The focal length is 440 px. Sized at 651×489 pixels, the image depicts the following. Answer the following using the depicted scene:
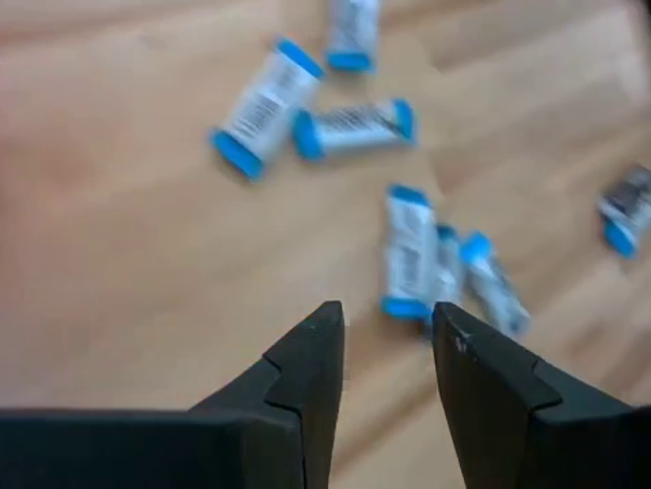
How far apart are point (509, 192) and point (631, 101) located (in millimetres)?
220

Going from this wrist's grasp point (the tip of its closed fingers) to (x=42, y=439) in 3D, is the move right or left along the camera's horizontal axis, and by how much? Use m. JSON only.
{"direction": "left", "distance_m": 0.040}

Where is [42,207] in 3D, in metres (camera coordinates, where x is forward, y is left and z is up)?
(0.240, 0.149, 0.020)

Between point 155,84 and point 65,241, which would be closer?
point 65,241

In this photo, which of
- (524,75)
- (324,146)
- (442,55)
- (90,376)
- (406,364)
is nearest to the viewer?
(90,376)

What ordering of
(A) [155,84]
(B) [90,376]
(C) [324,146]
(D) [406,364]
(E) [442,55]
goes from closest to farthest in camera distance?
(B) [90,376] → (A) [155,84] → (C) [324,146] → (D) [406,364] → (E) [442,55]

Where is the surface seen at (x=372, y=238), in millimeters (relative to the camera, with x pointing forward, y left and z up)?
(316, -34, 4)

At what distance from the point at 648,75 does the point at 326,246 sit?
44.7cm

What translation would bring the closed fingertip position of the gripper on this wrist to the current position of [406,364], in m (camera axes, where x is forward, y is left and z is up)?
(0.210, -0.043, -0.068)

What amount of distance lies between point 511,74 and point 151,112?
1.001 feet

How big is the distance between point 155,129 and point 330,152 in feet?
0.362

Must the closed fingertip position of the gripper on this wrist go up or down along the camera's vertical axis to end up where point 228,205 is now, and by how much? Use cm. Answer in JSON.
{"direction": "up", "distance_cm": 4.4}

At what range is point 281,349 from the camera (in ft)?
0.255

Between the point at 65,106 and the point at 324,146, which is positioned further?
the point at 324,146

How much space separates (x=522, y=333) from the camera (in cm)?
36.7

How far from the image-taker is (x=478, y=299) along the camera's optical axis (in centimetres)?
34.9

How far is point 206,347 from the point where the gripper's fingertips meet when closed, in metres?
0.186

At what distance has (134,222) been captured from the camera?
25.7 centimetres

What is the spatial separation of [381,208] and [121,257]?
173 mm

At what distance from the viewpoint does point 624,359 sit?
418mm

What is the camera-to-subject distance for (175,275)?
0.863 ft

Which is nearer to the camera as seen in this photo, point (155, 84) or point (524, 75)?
point (155, 84)

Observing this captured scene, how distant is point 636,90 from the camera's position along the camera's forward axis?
1.511ft

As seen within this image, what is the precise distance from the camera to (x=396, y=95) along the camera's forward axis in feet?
1.094

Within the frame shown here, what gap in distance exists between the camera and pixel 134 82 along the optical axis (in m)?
0.262

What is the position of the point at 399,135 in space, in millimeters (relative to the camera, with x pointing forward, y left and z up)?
(324, -55, 81)

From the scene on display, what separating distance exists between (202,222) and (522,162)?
0.921 feet
